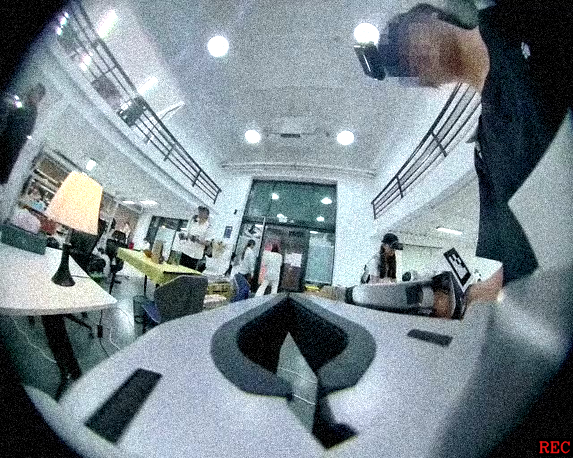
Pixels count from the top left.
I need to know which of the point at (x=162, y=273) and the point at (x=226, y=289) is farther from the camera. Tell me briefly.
The point at (x=226, y=289).
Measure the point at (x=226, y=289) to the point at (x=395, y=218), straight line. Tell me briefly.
Around 16.5 ft.
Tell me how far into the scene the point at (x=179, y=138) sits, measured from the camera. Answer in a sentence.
Its depth is about 9.6 ft.
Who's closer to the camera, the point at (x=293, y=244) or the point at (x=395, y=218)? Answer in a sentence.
The point at (x=395, y=218) is closer to the camera.
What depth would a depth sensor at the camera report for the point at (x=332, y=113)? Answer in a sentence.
I'd estimate 11.0 ft.
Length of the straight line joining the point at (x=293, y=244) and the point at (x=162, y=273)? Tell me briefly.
Straight line: 13.2 ft.
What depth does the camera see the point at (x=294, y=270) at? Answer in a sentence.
I'd estimate 14.7 ft.
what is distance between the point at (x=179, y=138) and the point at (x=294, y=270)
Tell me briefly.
Close to 18.1 ft.
